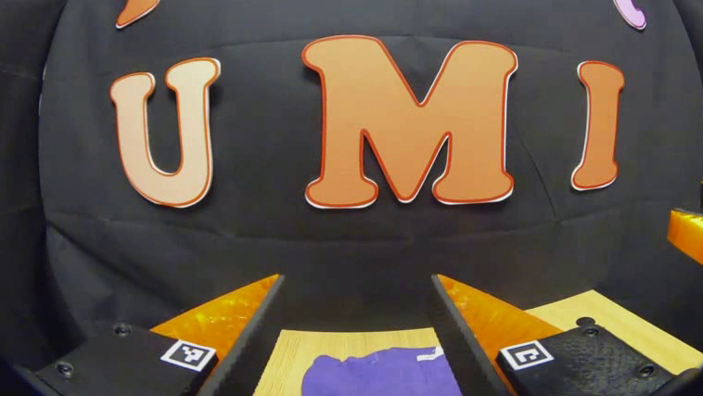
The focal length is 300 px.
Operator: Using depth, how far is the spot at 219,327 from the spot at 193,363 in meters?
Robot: about 0.026 metres
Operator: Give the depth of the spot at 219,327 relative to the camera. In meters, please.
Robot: about 0.092 metres
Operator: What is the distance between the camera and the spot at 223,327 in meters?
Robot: about 0.092 metres
